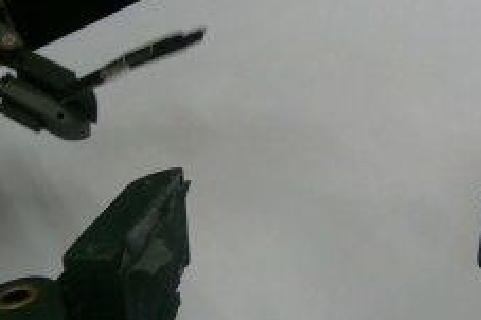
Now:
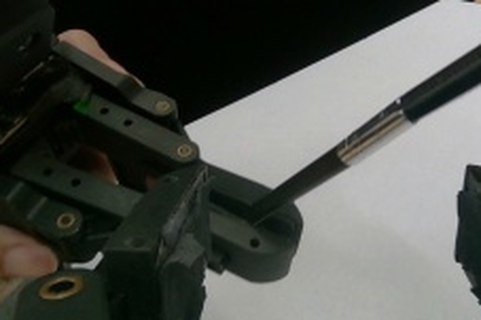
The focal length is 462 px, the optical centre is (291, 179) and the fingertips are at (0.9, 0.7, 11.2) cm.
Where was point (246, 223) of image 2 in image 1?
[55, 102]
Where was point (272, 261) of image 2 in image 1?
[75, 130]
